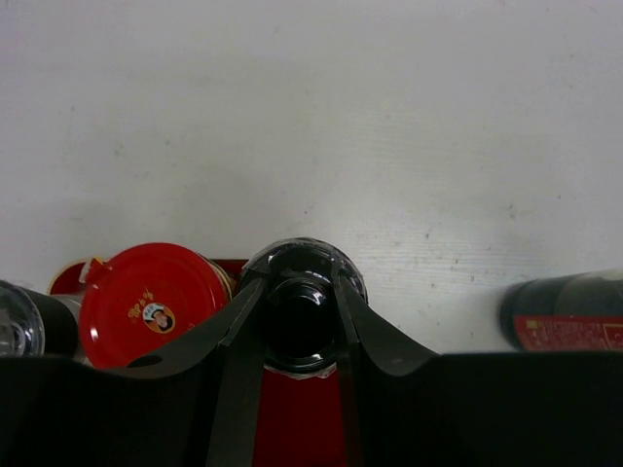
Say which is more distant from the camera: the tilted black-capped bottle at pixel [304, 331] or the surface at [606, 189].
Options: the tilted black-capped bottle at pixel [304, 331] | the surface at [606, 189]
the surface at [606, 189]
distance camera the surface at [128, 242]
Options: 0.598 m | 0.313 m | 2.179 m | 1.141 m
0.313 m
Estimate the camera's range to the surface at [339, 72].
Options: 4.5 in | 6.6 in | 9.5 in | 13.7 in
13.7 in
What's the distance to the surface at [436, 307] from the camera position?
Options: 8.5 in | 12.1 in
12.1 in
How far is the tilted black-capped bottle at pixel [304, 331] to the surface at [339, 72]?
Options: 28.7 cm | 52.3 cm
28.7 cm
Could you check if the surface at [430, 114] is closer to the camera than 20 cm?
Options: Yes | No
No
